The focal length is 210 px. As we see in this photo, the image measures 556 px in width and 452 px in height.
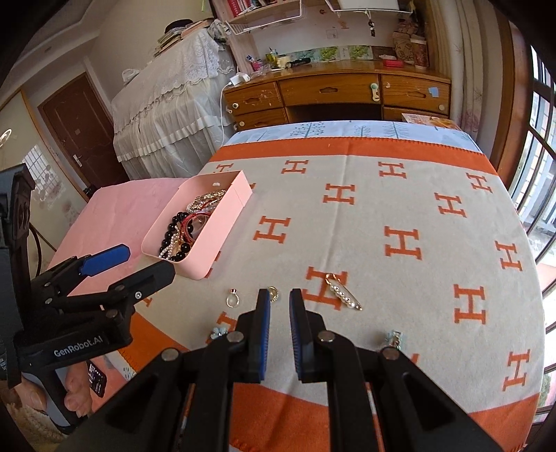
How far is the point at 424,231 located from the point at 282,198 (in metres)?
0.21

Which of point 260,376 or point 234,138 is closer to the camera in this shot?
point 260,376

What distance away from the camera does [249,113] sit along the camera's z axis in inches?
41.59

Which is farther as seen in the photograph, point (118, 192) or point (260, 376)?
point (118, 192)

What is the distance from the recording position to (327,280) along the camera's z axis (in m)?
0.22

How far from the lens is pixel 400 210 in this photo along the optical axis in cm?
25.2

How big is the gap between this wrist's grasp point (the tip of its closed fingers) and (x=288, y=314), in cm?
9.5

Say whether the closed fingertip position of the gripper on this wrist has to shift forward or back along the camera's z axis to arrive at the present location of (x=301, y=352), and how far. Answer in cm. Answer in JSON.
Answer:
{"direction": "back", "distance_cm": 5.6}

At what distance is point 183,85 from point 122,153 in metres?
1.20

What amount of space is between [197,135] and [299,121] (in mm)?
651

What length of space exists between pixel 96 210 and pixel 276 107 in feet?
4.31

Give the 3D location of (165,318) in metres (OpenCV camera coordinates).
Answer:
(-0.156, 0.109, 0.249)

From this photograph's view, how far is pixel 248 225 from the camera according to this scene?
1.025 ft

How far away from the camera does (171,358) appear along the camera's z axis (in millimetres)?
62

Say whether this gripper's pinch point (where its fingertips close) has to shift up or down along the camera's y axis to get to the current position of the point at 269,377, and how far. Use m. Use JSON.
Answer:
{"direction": "down", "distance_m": 0.098}

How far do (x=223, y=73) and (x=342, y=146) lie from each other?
45.97 inches

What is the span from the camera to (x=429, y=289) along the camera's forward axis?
0.590 feet

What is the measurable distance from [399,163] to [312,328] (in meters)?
0.34

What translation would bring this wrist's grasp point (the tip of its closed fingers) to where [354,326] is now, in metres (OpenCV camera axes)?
(0.072, 0.048, 0.056)

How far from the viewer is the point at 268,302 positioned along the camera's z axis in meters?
0.11

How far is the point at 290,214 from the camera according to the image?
301 mm

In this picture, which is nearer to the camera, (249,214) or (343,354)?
(343,354)

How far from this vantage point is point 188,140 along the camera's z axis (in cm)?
124.2

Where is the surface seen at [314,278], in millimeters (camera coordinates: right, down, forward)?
(40, 43, 231)

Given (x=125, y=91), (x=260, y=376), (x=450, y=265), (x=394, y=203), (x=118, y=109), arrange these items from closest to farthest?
(x=260, y=376) < (x=450, y=265) < (x=394, y=203) < (x=125, y=91) < (x=118, y=109)

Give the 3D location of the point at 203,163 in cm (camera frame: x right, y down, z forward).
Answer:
(-54.1, -54.4, 138.8)

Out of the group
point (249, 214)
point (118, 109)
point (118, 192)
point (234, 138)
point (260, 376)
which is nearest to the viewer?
point (260, 376)
